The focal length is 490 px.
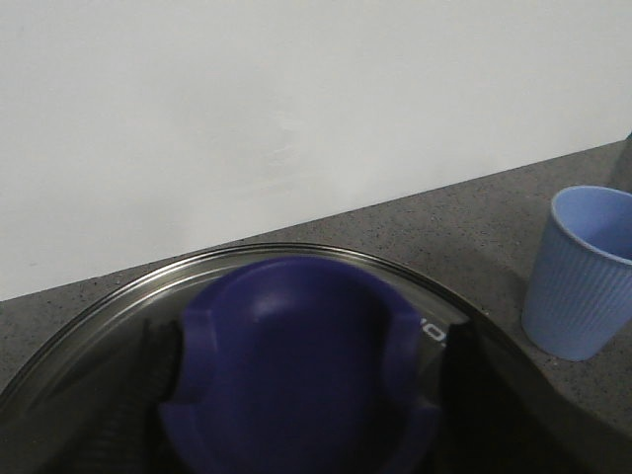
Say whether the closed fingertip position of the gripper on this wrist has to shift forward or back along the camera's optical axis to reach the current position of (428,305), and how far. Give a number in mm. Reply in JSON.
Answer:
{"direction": "forward", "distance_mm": 66}

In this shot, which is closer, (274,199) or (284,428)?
(284,428)

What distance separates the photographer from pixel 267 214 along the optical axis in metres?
0.42

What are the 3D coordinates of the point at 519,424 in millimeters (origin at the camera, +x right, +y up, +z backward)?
(33, -34, -80)

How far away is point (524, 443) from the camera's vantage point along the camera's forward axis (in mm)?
78

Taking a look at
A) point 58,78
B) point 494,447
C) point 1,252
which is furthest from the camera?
point 1,252

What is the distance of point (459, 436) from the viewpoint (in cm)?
10.5

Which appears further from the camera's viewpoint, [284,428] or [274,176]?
[274,176]

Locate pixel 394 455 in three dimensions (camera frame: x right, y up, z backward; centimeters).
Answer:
(1.4, -4.3, -8.9)

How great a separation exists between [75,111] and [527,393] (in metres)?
0.29

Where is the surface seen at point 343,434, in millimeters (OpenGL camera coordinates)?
(6, -46, -103)

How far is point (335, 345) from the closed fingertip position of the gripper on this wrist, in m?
0.006

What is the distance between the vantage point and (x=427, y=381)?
11.2 centimetres

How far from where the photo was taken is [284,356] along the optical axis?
0.384 ft

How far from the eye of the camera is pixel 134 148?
327mm

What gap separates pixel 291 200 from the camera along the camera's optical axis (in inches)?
16.75

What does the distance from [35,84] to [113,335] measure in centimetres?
18.3

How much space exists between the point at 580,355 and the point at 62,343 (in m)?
0.32

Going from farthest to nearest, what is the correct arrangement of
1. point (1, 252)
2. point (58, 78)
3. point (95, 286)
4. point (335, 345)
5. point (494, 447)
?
point (95, 286) → point (1, 252) → point (58, 78) → point (335, 345) → point (494, 447)

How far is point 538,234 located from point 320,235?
0.21 m

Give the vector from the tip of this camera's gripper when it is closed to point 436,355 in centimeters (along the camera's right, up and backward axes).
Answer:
(3.6, -0.9, -3.0)

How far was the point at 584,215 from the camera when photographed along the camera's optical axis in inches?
13.07

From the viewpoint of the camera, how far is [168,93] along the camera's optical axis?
1.041 ft

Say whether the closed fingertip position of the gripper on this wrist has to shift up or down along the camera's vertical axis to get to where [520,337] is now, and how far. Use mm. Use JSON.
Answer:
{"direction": "down", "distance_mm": 56}

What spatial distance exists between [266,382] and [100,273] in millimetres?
304

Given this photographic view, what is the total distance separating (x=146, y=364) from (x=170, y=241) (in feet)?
1.01

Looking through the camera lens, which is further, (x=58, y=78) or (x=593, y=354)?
(x=593, y=354)
